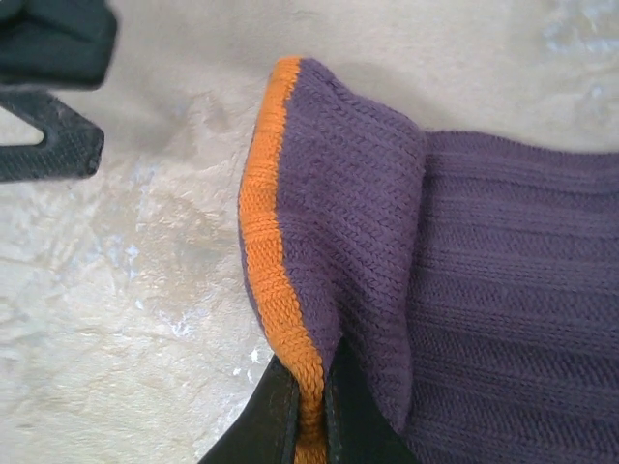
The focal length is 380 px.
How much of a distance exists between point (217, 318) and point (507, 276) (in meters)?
0.09

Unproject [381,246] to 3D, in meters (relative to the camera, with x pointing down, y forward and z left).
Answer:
(0.004, 0.089, -0.017)

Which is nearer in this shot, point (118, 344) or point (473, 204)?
point (473, 204)

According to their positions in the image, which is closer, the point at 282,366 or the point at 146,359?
the point at 282,366

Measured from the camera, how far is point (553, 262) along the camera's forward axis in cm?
8.5

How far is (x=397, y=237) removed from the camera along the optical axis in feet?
0.29

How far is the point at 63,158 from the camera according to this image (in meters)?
0.11

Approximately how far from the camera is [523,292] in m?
0.09

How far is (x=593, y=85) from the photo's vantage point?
10.0cm

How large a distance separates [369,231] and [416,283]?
1.9 centimetres

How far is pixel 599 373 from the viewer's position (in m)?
0.08

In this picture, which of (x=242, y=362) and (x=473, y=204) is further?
(x=242, y=362)

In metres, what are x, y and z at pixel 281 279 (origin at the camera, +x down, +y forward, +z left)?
(0.010, 0.078, 0.005)

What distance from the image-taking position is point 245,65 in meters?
0.14

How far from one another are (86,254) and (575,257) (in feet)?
0.55

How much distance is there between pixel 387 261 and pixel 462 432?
0.135ft

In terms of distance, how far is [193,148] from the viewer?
146mm

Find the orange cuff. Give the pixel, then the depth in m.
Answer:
[266,251], 0.081 m
